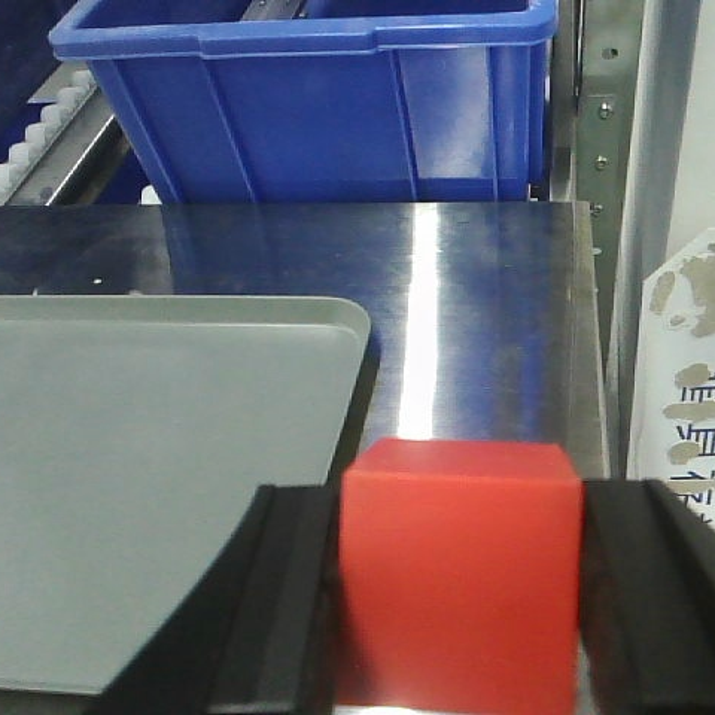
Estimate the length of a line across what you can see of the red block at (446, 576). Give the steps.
Physical size ≈ 3.1 cm
Opposite edges: (342, 574), (577, 580)
Apparent size = sqrt((577 - 342)^2 + (580 - 574)^2) = 235 px
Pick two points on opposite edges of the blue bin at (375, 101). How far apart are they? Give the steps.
Physical size ≈ 31.4 cm
Opposite edges: (110, 101), (544, 101)
Apparent size = 544 - 110 = 434 px
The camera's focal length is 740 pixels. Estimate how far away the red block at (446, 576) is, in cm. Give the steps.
Depth = focal length * physical size / apparent size = 740 * 3.1 / 235 = 9.8 cm
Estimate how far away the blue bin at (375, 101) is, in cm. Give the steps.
Depth = focal length * physical size / apparent size = 740 * 31.4 / 434 = 53.5 cm
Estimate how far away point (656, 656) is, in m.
0.081
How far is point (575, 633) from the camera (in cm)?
10.1
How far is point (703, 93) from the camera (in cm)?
68.4
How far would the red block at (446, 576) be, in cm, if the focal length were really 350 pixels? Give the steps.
Depth = focal length * physical size / apparent size = 350 * 3.1 / 235 = 4.6 cm
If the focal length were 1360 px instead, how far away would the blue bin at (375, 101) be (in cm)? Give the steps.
Depth = focal length * physical size / apparent size = 1360 * 31.4 / 434 = 98.4 cm
